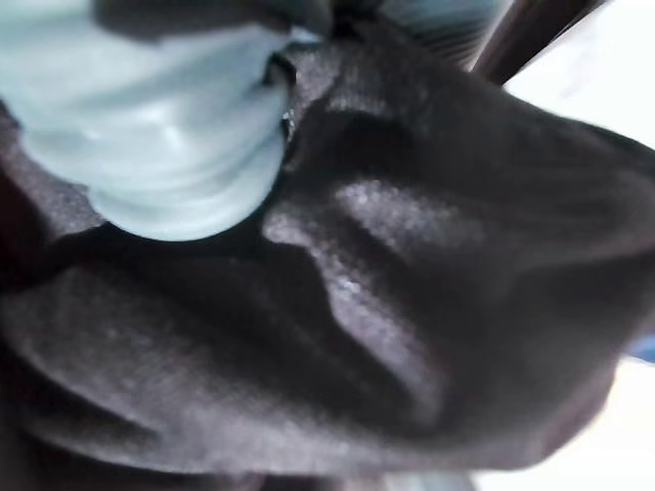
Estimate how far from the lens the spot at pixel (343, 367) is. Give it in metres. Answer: Around 0.076 metres.
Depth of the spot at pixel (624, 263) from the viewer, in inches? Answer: About 3.3 inches from the camera.
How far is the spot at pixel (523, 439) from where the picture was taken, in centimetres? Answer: It's roughly 7.8 centimetres from the lens.
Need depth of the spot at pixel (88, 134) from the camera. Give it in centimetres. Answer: 6.3 centimetres or so.
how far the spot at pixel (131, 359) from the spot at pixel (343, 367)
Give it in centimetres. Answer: They're about 4.8 centimetres apart.
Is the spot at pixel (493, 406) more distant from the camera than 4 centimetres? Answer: Yes.
